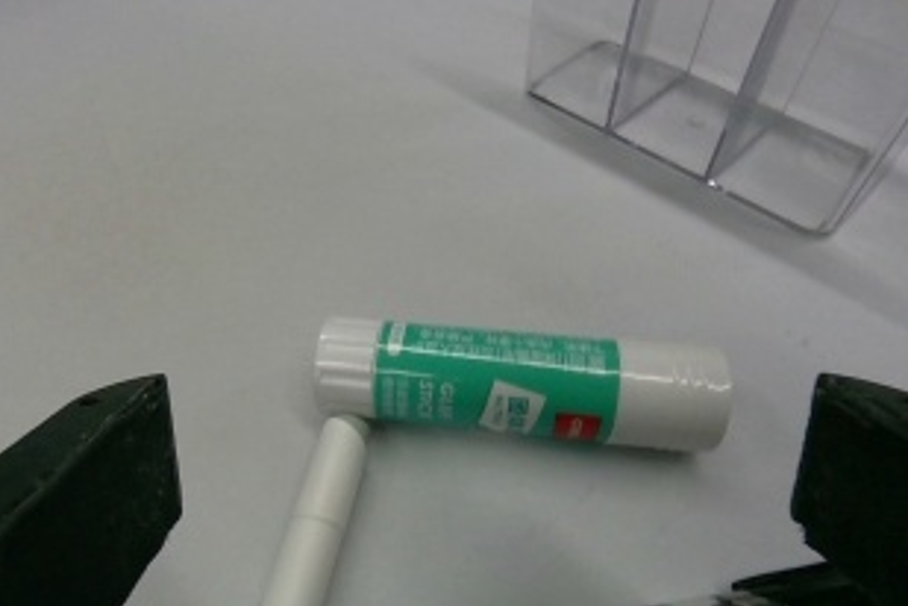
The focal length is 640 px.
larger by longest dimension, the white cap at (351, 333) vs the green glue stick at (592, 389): The green glue stick.
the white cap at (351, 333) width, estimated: 1.4 centimeters.
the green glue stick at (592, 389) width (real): 2.4 centimeters.
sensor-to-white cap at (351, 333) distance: 15.6 centimeters.
